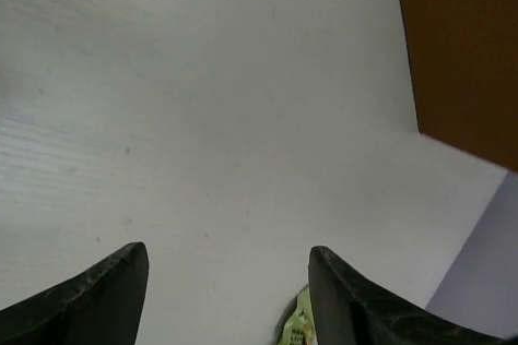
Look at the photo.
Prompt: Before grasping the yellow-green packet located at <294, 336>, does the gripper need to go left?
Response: no

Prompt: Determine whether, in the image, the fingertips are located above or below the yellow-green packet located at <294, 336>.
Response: above

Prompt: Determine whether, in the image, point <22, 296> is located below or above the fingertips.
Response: below

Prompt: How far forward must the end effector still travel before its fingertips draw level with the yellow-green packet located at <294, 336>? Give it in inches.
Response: around 3.5in

